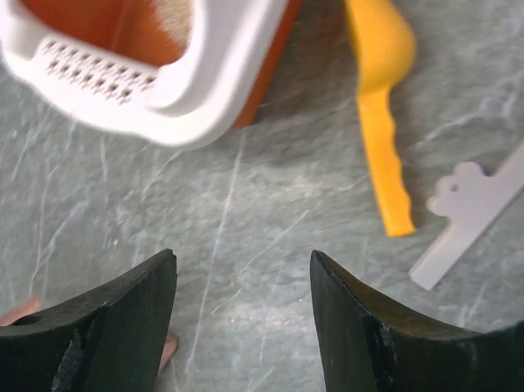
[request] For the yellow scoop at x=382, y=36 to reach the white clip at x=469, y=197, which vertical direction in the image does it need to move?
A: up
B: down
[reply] B
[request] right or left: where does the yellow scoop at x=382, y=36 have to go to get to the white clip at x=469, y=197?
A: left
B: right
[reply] B
